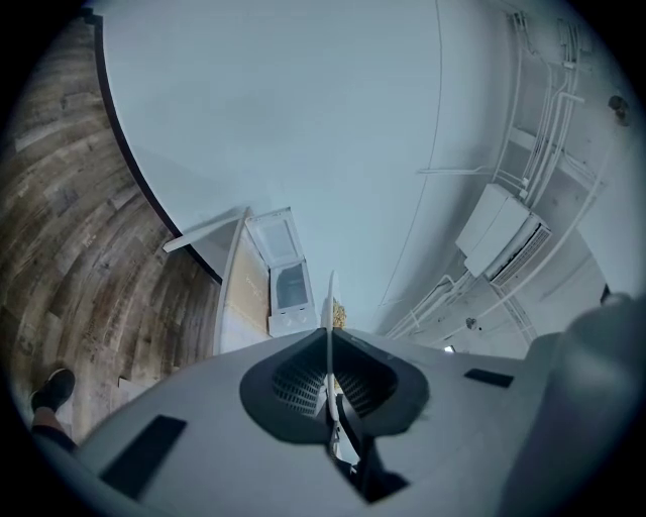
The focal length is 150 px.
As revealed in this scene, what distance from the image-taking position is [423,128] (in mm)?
756

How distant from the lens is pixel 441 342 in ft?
7.88

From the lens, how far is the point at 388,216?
1.29m

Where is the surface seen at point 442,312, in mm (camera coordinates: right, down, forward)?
(2908, 1389, 3101)

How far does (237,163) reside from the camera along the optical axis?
724mm

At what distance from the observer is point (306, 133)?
706 millimetres

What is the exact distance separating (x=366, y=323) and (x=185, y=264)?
13.225 feet

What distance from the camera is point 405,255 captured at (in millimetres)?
1826

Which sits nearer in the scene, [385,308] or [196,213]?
[196,213]

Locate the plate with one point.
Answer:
(328, 308)

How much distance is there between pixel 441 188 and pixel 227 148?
172.4 cm

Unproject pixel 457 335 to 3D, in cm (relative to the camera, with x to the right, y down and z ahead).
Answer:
(249.6, 149.5, 213.4)

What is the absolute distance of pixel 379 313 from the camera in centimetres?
338.9

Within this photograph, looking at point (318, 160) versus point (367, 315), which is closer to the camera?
point (318, 160)

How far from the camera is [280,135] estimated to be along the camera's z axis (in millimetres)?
684

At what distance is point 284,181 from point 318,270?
3.264 ft

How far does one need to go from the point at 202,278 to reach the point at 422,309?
3.38m

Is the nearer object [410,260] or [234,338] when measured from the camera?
[234,338]
